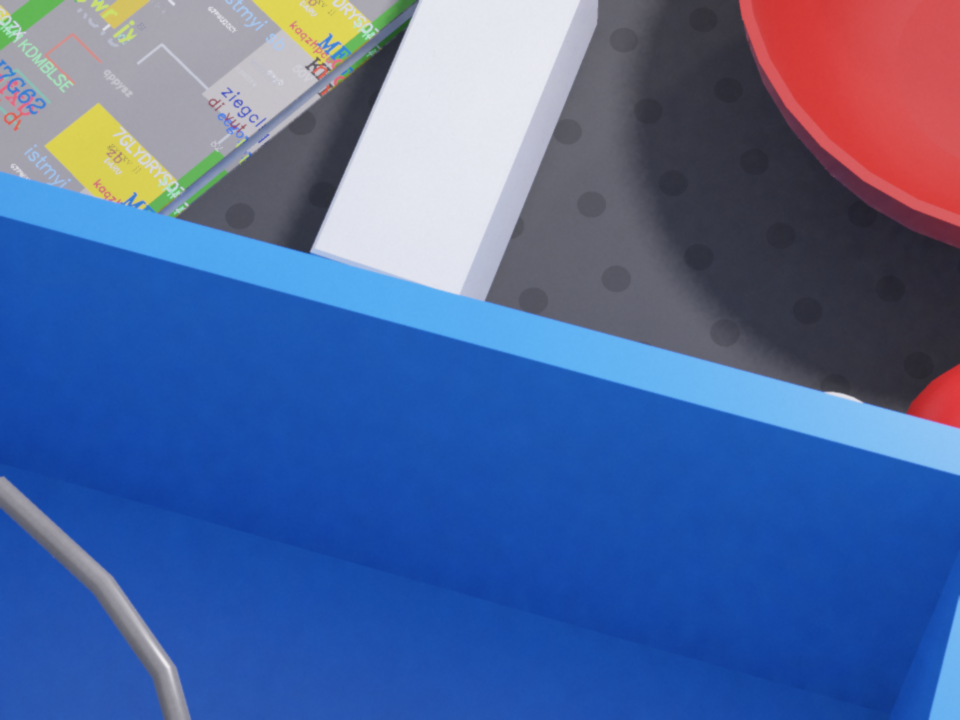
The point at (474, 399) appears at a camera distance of 24.2 in.
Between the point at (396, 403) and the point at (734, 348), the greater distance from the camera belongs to the point at (734, 348).
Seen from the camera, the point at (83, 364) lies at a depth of 26.3 in.
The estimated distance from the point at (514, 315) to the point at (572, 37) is 8.0 in.
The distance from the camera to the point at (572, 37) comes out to 30.5 in.
